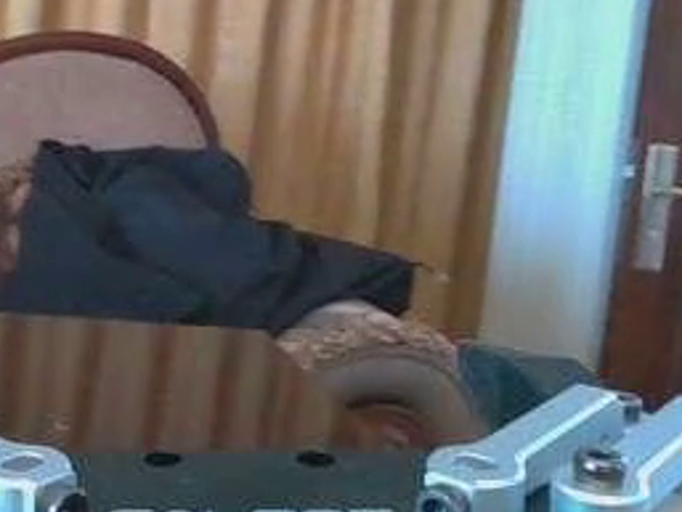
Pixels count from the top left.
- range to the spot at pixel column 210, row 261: 1.40 m
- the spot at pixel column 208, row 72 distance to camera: 2.65 m
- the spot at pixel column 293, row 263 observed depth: 1.46 m
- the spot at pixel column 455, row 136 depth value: 2.97 m
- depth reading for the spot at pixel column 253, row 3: 2.64 m
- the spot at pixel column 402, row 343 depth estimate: 1.37 m
